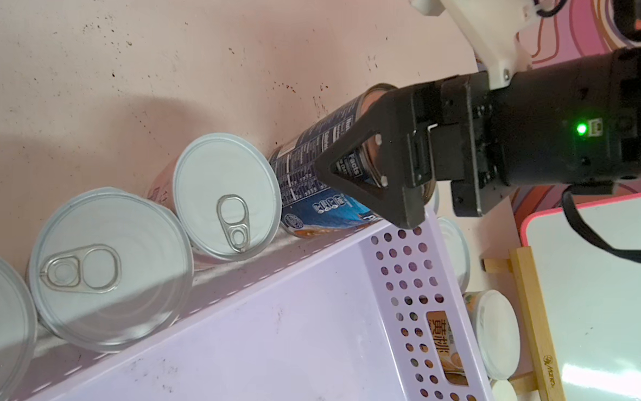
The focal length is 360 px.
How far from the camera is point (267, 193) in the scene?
23.9 centimetres

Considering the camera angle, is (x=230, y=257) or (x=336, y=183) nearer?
(x=230, y=257)

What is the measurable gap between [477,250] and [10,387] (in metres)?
0.540

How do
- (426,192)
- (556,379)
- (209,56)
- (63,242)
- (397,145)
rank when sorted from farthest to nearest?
(556,379) > (209,56) > (426,192) > (397,145) > (63,242)

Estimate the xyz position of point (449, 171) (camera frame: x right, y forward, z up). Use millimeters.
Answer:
(65, 202, 13)

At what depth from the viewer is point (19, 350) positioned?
0.436ft

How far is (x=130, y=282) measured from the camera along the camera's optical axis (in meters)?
0.169

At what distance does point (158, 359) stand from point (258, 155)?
0.142 metres

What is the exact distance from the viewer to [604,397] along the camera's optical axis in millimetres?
489

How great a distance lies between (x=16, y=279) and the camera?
137mm

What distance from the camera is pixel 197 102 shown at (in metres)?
0.286

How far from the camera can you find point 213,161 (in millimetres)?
216

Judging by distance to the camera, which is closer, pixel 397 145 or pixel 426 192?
pixel 397 145

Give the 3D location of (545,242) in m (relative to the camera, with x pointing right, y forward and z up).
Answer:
(0.290, 0.518, -0.053)

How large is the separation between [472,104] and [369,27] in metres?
0.333

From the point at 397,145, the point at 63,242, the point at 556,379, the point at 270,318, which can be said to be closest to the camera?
the point at 63,242

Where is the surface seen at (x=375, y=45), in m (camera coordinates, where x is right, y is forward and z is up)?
(0.064, 0.484, 0.180)

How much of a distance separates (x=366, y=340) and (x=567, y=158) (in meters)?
0.232

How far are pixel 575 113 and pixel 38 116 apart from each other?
0.945 ft

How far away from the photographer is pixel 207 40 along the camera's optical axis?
307mm

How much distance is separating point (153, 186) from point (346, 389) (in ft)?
0.762

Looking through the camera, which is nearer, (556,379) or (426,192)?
(426,192)

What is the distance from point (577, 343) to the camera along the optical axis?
0.498 m
